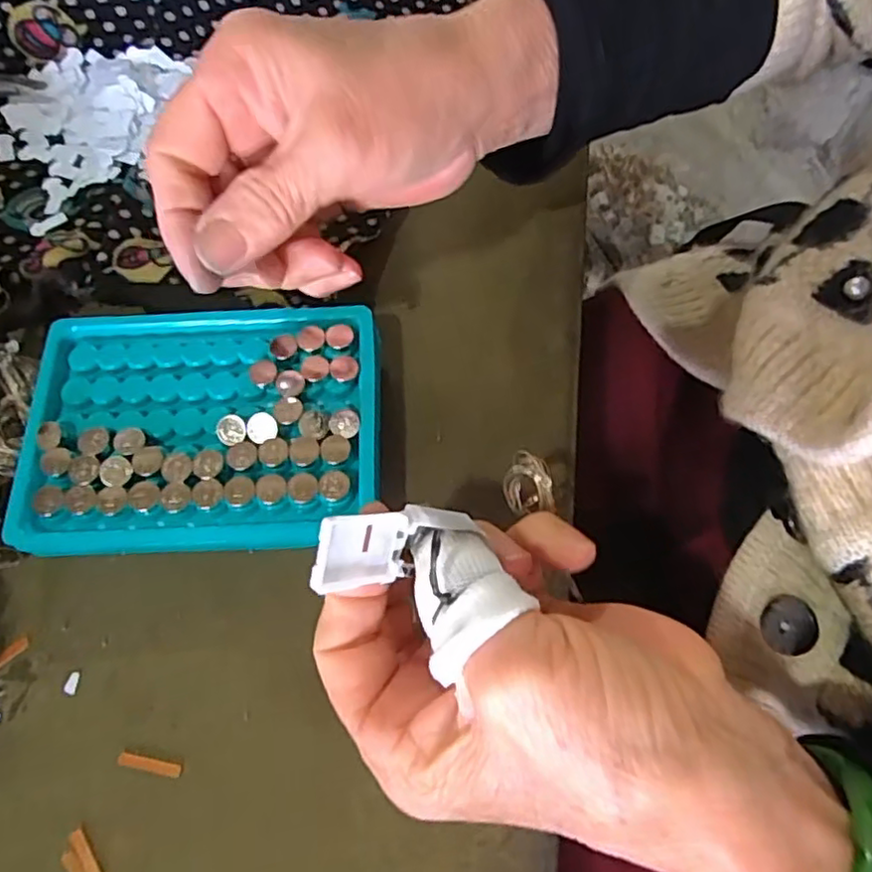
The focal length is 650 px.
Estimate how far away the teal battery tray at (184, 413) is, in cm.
25.6
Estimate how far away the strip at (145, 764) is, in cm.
22.0
